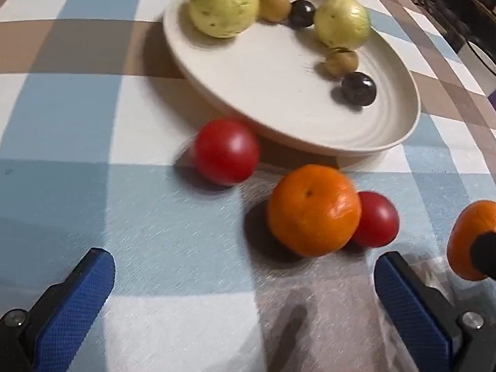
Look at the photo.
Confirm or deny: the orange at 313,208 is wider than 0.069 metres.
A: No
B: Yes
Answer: A: No
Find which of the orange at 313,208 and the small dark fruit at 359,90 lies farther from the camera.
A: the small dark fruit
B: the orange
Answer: A: the small dark fruit
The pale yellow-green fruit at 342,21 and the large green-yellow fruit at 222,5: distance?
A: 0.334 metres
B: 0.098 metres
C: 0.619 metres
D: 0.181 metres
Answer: B: 0.098 metres
